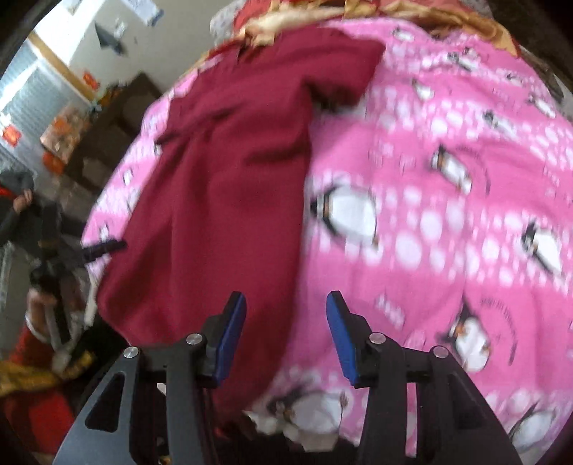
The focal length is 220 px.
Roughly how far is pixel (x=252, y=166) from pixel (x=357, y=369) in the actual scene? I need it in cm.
That's roughly 16.9 cm.
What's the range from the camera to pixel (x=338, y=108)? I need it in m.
Close to 0.198 m.
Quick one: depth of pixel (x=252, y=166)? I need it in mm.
The camera is 181 mm from pixel (x=252, y=166).
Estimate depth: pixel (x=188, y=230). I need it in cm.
It's about 17.7 cm away.
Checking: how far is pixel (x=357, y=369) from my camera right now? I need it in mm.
Roughly 63 mm from the viewpoint.
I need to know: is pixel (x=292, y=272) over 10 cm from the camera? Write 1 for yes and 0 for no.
1
